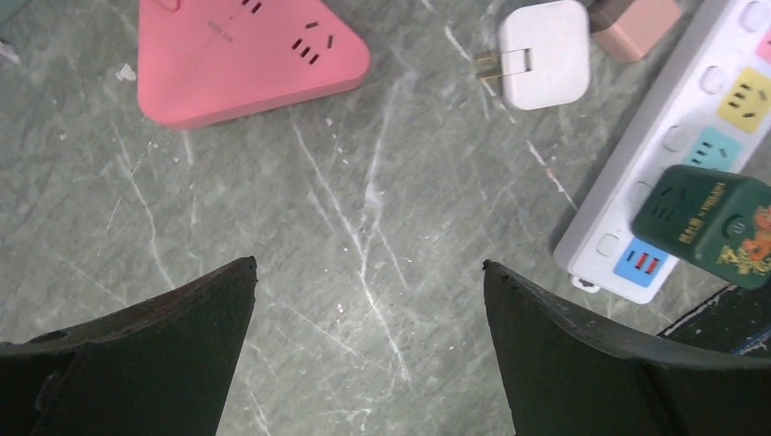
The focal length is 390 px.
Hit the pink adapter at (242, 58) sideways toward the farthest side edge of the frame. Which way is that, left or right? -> right
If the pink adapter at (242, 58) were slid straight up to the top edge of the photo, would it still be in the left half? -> yes
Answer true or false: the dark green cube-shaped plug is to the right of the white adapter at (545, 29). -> true
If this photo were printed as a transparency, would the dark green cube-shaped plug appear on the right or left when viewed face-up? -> right
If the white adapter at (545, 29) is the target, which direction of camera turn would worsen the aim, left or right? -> left
